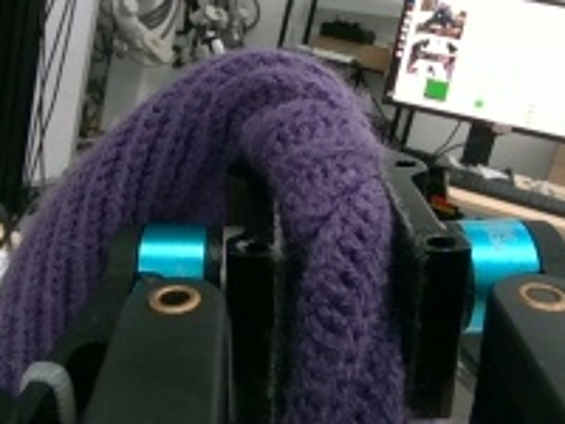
Compared to the surface at column 182, row 346, how much farther from the lens is the surface at column 377, row 89 in centimeters? Use a full sentence.
Answer: Compared with the surface at column 182, row 346, the surface at column 377, row 89 is farther from the lens by 334 cm.
Find which of the surface at column 453, row 103 and the surface at column 295, row 247 lies farther from the camera. Use a full sentence.
Answer: Measured from the camera, the farther of the surface at column 453, row 103 and the surface at column 295, row 247 is the surface at column 453, row 103.
What's the distance to the surface at column 394, row 391 from the camera position in centimeters? Use a full sentence.
Answer: Looking through the camera, the surface at column 394, row 391 is about 8 cm away.
The surface at column 394, row 391 is how far from the surface at column 182, row 346 in centimeters? Use a full sentence.
Answer: In the real scene, the surface at column 182, row 346 and the surface at column 394, row 391 are separated by 3 cm, point to point.
Which is the more faraway one, the surface at column 326, row 4 or the surface at column 26, row 142? Use a full sentence.
Answer: From the camera's viewpoint, the farther of the surface at column 326, row 4 and the surface at column 26, row 142 is the surface at column 326, row 4.
